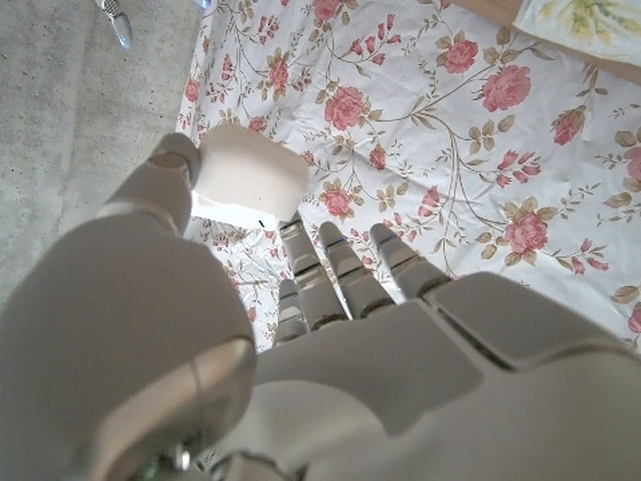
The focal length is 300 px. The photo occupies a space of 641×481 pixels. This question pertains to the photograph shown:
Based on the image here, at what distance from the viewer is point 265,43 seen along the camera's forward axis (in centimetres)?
70.2

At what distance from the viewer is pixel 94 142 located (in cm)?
81.3

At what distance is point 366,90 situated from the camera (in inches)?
23.96

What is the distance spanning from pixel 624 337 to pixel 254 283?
0.707 metres

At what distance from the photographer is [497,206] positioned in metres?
0.524

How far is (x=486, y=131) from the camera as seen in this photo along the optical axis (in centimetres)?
52.4

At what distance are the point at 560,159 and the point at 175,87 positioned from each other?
99.8cm

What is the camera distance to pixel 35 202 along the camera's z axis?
0.769m

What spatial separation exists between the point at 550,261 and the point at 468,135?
0.226 m

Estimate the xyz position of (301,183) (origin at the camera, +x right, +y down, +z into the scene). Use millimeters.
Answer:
(-10, -25, 144)

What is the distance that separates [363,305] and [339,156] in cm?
56.9

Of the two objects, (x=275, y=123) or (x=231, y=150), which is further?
(x=275, y=123)

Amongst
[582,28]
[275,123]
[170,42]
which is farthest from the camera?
[170,42]

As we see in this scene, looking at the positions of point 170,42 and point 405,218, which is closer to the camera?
point 405,218

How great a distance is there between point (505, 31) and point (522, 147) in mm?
166

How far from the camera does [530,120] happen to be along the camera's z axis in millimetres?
494

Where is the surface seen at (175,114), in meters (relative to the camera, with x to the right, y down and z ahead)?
(-0.499, -0.397, 0.979)

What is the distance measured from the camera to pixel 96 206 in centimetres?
92.8

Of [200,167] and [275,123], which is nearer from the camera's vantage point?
[200,167]

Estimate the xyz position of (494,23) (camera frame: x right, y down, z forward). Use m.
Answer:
(0.268, -0.310, 0.498)

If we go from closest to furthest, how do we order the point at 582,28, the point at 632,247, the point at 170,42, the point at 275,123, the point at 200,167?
the point at 200,167 < the point at 582,28 < the point at 632,247 < the point at 275,123 < the point at 170,42

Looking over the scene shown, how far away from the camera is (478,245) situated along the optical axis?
543 millimetres

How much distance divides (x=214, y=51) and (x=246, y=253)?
0.501m
